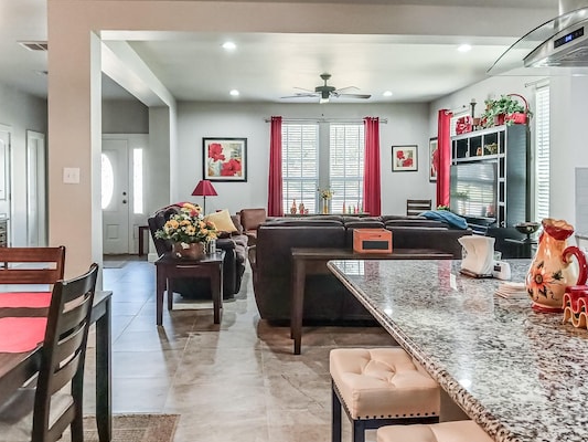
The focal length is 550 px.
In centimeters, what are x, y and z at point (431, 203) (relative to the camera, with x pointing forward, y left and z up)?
(972, -244, 30)

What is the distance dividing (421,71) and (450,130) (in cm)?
196

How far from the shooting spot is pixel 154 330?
4.69m

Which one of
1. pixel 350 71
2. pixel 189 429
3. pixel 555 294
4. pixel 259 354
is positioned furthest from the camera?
pixel 350 71

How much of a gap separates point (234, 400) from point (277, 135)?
7207 mm

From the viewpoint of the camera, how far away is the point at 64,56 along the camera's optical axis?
412 centimetres

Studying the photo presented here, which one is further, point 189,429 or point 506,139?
point 506,139

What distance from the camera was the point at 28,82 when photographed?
319 inches

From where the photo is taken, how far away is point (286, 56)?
21.2 ft

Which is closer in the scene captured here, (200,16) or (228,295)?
(200,16)

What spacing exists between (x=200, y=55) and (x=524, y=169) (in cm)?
397

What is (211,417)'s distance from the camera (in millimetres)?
2989

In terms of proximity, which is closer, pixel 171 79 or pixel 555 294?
pixel 555 294

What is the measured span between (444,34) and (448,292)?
9.63 feet

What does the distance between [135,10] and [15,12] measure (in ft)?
4.29

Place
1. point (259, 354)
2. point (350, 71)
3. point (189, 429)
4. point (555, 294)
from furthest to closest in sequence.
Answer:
point (350, 71), point (259, 354), point (189, 429), point (555, 294)

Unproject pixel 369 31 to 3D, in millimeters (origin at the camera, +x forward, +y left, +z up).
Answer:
(4204, -575, 1450)

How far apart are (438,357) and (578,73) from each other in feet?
5.91

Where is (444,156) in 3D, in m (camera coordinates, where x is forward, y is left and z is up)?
(8.93, -2.45, 1.05)

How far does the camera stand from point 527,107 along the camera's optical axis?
6439mm

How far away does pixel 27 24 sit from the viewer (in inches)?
202

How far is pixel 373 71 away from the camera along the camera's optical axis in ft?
23.9

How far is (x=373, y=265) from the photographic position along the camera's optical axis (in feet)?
8.28
